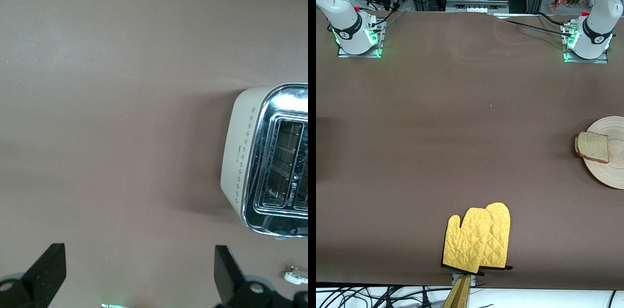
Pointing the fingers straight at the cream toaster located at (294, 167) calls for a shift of 229 mm right and 17 mm up.
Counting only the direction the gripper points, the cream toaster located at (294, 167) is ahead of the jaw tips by 240 mm.
